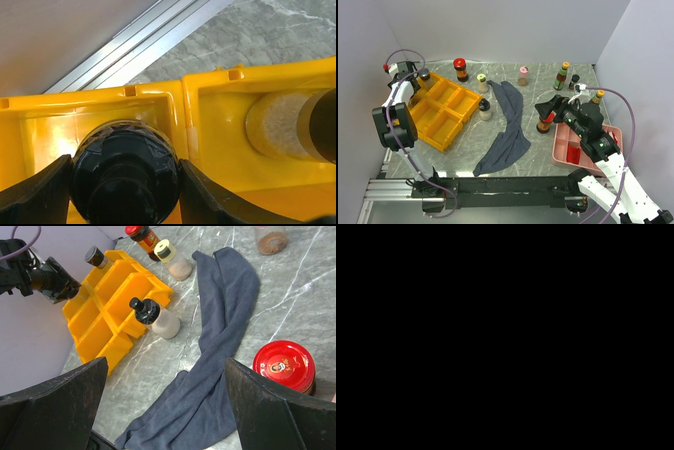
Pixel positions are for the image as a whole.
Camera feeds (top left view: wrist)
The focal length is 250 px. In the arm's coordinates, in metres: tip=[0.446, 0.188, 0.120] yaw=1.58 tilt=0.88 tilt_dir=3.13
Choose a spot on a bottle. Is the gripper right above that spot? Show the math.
Bottle: pixel (126, 183)
Where the gripper would land: (128, 163)
Offset right in the image: about 0.001 m
Offset up in the image: about -0.001 m
Image right, in the arm's axes = (cos(yaw), sin(yaw)) = (cos(1.58), sin(1.58)) = (-0.009, 1.000)
Image up, in the arm's axes = (-sin(yaw), cos(yaw)) = (-1.000, -0.009)
Move = offset right * image right + offset up * image up = 0.001 * (-0.009, 1.000) + (-0.001) * (-1.000, -0.009) = (0.001, 0.001) m
New position = tip + move = (0.446, 0.188) + (0.001, 0.001) = (0.447, 0.189) m
Length of the move = sqrt(0.001^2 + 0.001^2) = 0.001 m
Lined up (within 0.02 m)? 0.001 < 0.02, so yes
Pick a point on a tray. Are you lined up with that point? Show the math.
Tray: pixel (30, 138)
Where the gripper would land: (128, 163)
Offset right in the image: about -0.101 m
Offset up in the image: about 0.012 m
Image right, in the arm's axes = (cos(yaw), sin(yaw)) = (cos(1.58), sin(1.58)) = (-0.009, 1.000)
Image up, in the arm's axes = (-sin(yaw), cos(yaw)) = (-1.000, -0.009)
Move = offset right * image right + offset up * image up = -0.101 * (-0.009, 1.000) + 0.012 * (-1.000, -0.009) = (-0.011, -0.101) m
New position = tip + move = (0.446, 0.188) + (-0.011, -0.101) = (0.435, 0.087) m
Length of the move = sqrt((-0.011)^2 + (-0.101)^2) = 0.102 m
Lined up (within 0.02 m)? 0.102 >= 0.02, so no
